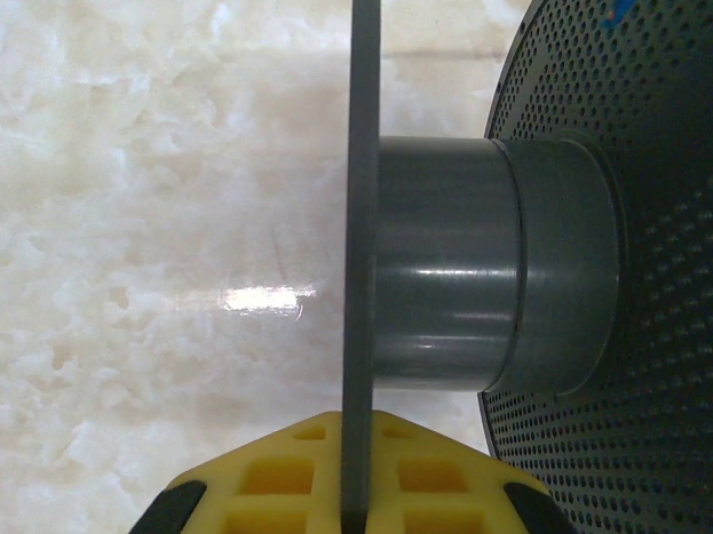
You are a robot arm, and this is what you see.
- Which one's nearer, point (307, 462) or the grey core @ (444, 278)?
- point (307, 462)
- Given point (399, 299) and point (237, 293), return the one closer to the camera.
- point (399, 299)
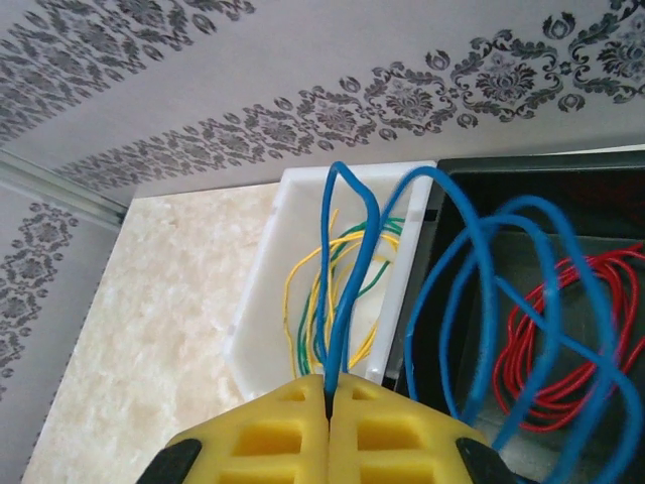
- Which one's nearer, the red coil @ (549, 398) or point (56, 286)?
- the red coil @ (549, 398)
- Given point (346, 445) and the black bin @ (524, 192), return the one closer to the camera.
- point (346, 445)
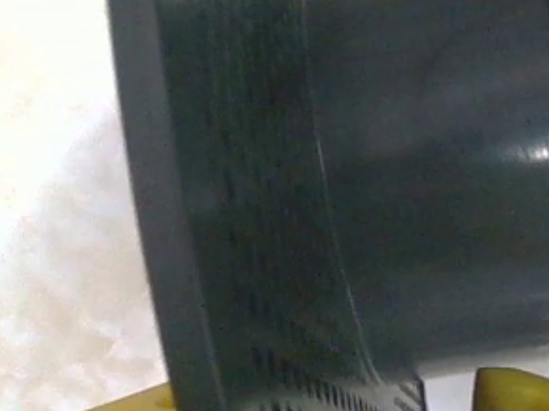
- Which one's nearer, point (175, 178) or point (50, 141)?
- point (175, 178)
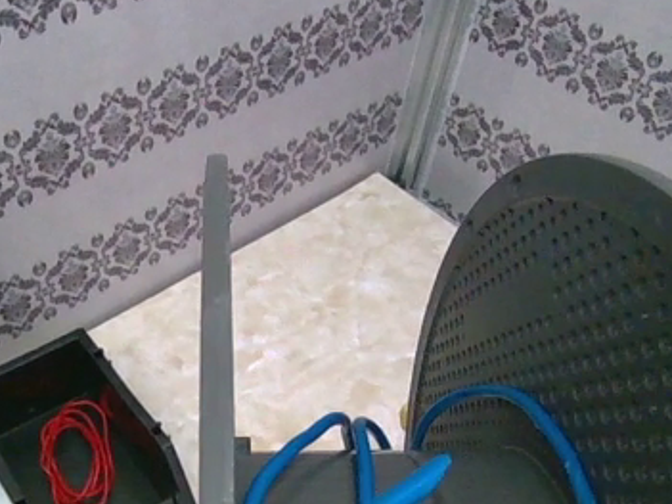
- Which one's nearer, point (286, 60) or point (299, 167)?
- point (286, 60)
